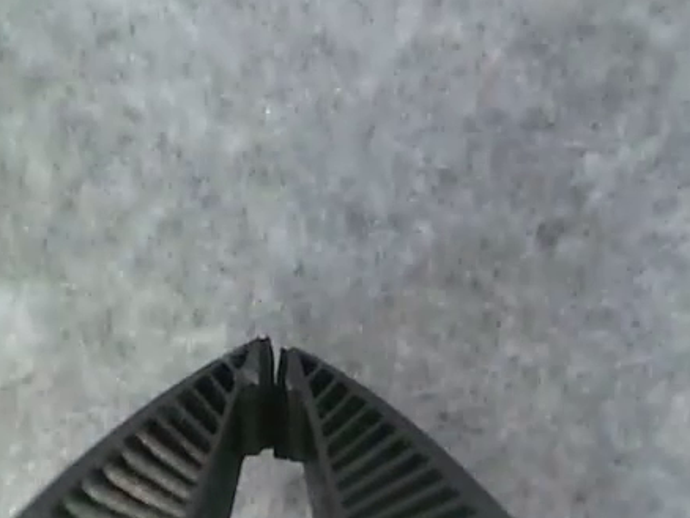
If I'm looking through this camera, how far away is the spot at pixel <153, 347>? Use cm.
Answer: 14.0 centimetres
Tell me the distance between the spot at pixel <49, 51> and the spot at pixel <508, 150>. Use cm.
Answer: 9.7 centimetres
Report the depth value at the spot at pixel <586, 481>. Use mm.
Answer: 141 millimetres
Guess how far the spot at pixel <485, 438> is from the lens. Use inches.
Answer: 5.6 inches
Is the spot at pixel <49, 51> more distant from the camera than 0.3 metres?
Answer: no
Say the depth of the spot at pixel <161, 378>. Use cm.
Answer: 14.0 centimetres
